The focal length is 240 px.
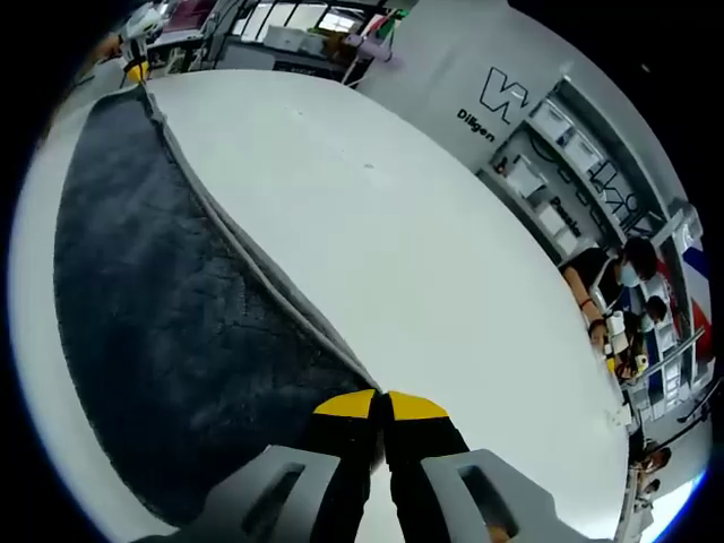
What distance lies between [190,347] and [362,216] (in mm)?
209

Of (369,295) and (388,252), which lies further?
(388,252)

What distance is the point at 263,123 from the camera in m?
0.284

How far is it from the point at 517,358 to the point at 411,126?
0.830m

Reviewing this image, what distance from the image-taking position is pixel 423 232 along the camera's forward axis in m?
0.298

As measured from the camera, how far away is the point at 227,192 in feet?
0.593

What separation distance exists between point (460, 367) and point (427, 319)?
0.055 metres

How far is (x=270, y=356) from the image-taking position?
115 mm

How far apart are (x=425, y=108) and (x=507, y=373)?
2.629 metres

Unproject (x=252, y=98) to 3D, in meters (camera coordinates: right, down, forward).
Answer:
(-0.248, -0.371, 0.331)

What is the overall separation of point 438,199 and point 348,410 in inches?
15.26

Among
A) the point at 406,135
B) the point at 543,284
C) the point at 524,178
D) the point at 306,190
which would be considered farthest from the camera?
the point at 524,178

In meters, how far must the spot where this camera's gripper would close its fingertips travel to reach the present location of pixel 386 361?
0.041

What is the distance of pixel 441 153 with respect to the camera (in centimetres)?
67.4

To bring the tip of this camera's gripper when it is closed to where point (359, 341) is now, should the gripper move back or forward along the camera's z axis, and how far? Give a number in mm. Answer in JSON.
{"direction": "forward", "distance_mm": 39}

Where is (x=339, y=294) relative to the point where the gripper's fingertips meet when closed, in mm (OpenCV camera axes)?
(-38, -46, 55)

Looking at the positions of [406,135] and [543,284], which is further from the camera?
[406,135]

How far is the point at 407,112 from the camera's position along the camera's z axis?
6.792ft

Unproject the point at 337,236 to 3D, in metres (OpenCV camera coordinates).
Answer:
(-0.035, -0.041, 0.217)

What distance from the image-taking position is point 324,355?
0.131 meters

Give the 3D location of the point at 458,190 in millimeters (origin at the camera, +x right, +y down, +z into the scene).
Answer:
(192, -210, 500)

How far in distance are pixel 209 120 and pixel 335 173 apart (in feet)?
0.746

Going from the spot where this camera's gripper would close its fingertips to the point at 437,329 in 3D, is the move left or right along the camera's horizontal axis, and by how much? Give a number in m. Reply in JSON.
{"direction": "right", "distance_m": 0.045}

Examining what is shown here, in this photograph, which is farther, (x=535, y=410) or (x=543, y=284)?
(x=543, y=284)

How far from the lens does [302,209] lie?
0.216 metres

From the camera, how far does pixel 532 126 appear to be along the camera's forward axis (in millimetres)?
1192

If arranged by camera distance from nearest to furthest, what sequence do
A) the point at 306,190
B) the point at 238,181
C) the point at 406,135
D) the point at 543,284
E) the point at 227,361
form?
the point at 227,361 → the point at 238,181 → the point at 306,190 → the point at 543,284 → the point at 406,135
